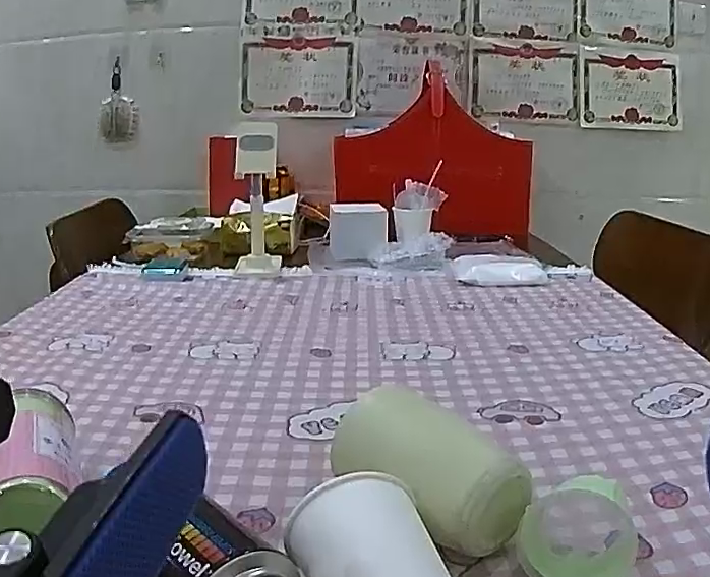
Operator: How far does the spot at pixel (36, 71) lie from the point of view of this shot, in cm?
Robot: Roughly 140.6 centimetres.
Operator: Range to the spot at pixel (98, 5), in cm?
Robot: Roughly 136.3 centimetres.
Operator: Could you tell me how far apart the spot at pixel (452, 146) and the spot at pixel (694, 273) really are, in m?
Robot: Roughly 0.557 metres.
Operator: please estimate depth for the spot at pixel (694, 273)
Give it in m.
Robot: Roughly 0.873 metres.
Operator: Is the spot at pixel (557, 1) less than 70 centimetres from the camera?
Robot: No.
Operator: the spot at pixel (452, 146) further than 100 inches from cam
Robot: No.
